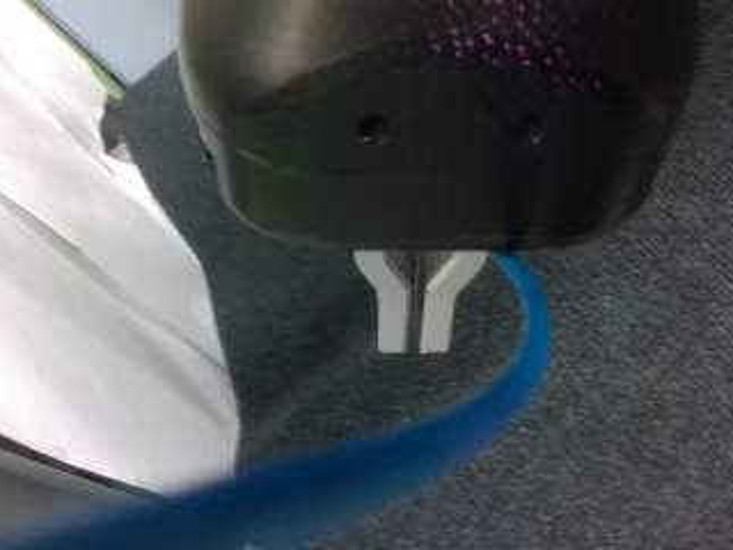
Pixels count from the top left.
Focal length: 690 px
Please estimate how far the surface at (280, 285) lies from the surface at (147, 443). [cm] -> Around 25.1 cm
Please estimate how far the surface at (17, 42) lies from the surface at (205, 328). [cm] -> Around 34.5 cm
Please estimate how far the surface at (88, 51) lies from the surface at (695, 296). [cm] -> Around 76.2 cm
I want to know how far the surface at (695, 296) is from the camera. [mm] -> Around 389 mm
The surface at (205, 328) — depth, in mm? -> Around 607 mm
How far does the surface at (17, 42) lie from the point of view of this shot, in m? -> Around 0.683 m
